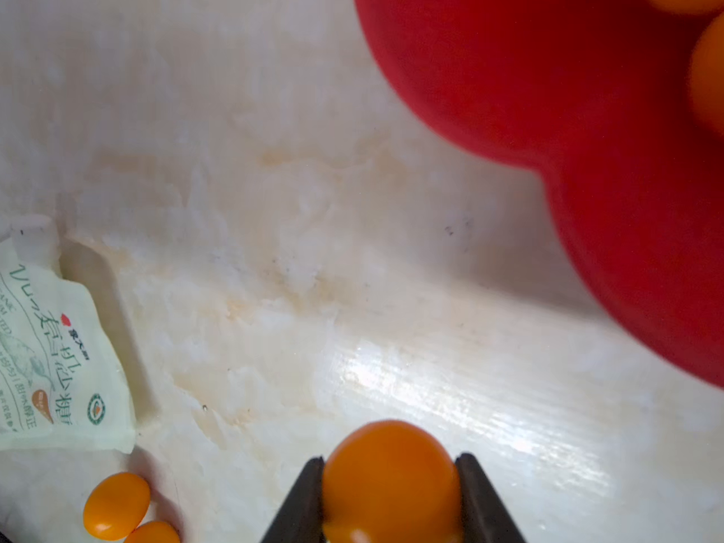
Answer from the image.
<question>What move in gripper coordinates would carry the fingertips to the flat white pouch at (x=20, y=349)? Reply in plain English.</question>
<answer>In the gripper frame, the offset from the fingertips to the flat white pouch at (x=20, y=349) is 25.6 cm left, 8.2 cm down and 14.9 cm forward.</answer>
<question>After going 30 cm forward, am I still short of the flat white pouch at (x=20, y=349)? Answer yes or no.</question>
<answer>No.</answer>
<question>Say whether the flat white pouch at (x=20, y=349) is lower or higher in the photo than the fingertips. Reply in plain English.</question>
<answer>The flat white pouch at (x=20, y=349) is higher in the photo.</answer>
